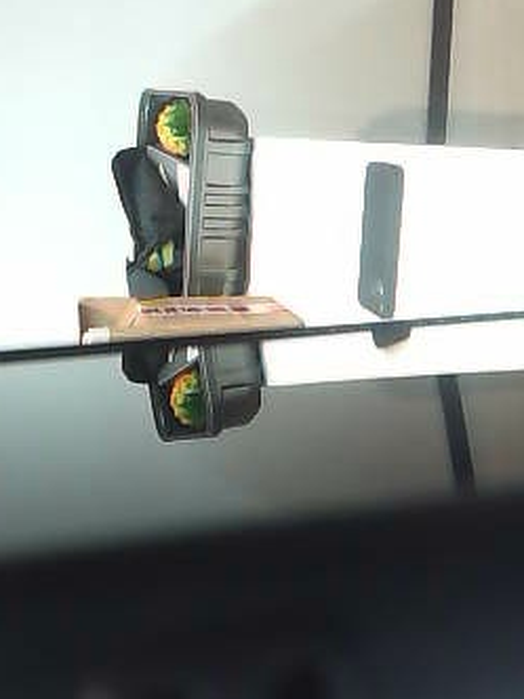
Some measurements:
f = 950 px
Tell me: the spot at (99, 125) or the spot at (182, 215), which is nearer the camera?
the spot at (182, 215)
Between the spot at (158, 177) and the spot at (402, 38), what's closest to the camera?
the spot at (158, 177)
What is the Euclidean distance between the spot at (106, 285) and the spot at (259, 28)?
0.69 meters
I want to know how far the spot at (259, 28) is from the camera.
2.17 meters
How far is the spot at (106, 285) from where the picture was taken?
2.16 meters
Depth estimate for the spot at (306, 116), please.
2.26 meters
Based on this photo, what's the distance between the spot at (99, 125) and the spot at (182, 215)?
0.54 meters
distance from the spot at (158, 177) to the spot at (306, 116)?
0.58 meters
